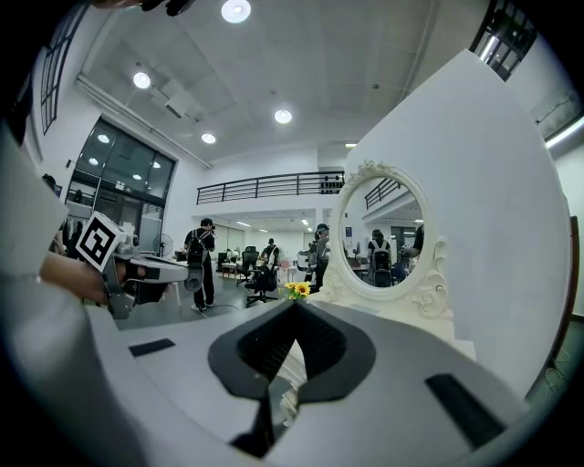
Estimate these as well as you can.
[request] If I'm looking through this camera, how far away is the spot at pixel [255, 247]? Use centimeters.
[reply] 402.7
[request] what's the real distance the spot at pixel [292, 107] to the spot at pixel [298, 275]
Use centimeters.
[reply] 504.2
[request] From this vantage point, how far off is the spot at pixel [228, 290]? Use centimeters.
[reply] 324.3
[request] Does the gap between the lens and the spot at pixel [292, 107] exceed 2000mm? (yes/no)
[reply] yes
